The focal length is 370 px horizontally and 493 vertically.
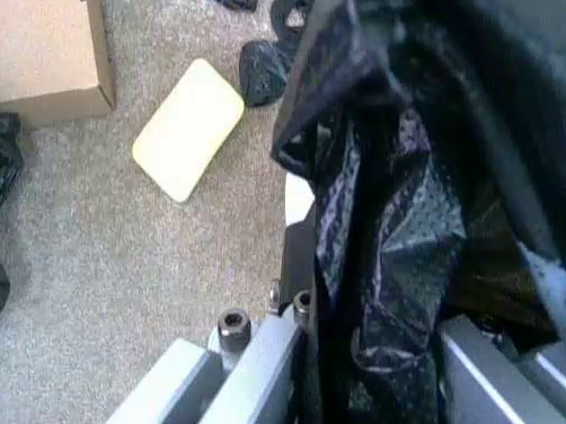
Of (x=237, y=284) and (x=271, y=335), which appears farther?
(x=237, y=284)

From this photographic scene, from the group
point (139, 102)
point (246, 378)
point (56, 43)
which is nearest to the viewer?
point (246, 378)

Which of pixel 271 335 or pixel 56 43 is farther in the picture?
pixel 56 43

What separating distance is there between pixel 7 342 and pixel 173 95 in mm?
240

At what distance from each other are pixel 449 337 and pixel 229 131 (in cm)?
35.6

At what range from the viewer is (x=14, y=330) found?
1.191 feet

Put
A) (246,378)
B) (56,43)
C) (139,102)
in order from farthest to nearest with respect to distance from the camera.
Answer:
(139,102)
(56,43)
(246,378)

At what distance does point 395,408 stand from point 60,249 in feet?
1.278

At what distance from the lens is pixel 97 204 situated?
15.41 inches

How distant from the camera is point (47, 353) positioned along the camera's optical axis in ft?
1.199

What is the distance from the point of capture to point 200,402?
76 mm

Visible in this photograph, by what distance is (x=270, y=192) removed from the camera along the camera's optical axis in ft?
1.415

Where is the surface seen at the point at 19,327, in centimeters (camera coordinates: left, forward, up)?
(25.4, 36.4, -8.4)

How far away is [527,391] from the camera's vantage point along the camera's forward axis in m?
0.065

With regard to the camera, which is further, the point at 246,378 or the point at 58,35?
the point at 58,35

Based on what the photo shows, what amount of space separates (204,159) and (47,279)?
178 millimetres

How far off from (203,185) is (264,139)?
82mm

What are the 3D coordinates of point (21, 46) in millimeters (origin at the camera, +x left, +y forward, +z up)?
(237, 344, 113)

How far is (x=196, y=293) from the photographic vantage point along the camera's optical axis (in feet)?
1.312

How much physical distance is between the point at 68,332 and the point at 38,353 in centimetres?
2.8

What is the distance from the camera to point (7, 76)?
0.339 meters

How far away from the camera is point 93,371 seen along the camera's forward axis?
371 millimetres

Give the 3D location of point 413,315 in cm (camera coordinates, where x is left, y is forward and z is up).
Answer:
(-2.9, 7.9, -1.7)
